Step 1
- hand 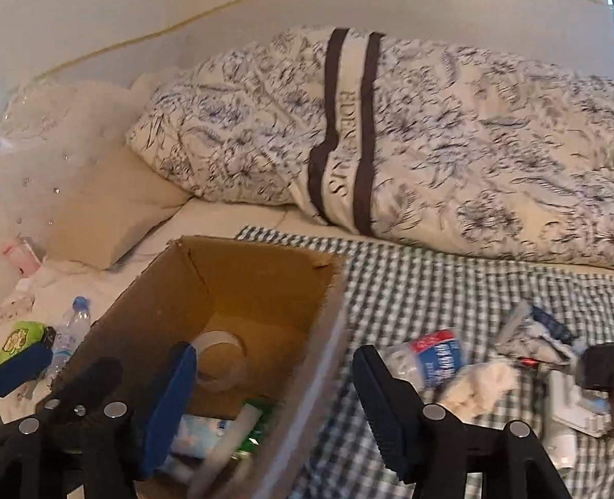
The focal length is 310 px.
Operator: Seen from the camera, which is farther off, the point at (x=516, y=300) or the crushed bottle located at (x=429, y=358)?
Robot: point at (x=516, y=300)
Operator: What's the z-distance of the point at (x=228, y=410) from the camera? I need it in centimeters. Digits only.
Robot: 33.5
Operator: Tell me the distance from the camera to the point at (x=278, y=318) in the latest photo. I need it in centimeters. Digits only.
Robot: 41.2
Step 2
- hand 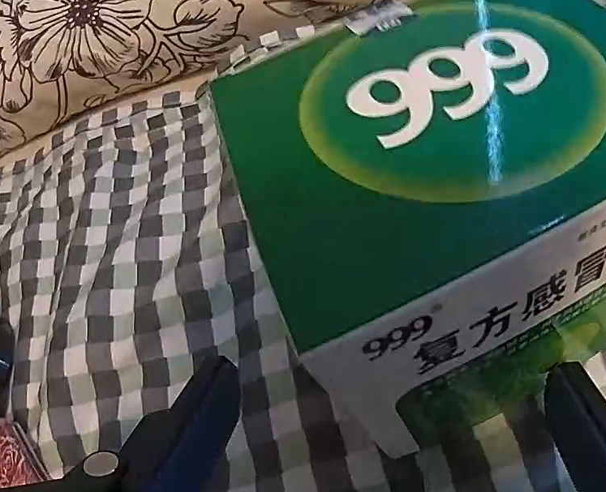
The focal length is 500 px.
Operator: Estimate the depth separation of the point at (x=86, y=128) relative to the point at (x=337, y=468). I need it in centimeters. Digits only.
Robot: 13.2
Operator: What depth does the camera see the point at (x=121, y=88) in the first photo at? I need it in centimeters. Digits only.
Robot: 105.5
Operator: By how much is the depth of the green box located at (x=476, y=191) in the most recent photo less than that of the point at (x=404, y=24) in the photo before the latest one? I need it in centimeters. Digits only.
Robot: 83.7
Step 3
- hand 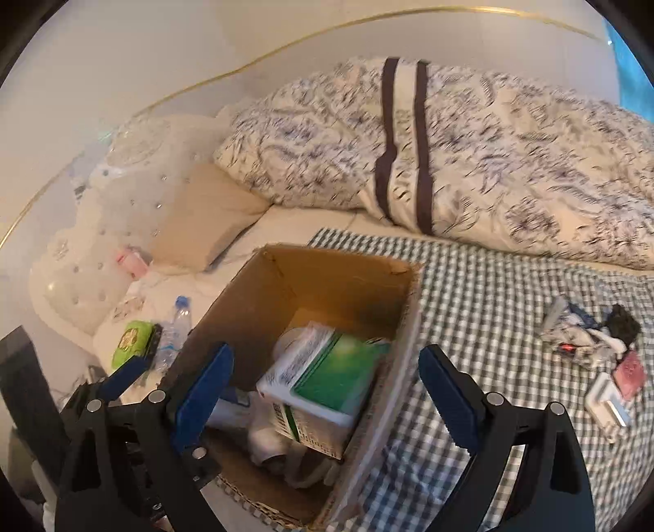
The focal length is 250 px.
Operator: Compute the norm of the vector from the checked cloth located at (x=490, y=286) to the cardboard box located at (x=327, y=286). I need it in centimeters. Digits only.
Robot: 27.3
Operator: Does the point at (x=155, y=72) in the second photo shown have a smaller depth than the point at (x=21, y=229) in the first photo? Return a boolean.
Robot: true
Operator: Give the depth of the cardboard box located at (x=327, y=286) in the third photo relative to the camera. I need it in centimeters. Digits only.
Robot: 35.6
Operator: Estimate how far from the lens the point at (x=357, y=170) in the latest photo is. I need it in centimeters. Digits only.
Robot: 49.3
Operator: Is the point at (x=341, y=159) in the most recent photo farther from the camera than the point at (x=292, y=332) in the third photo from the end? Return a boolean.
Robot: true
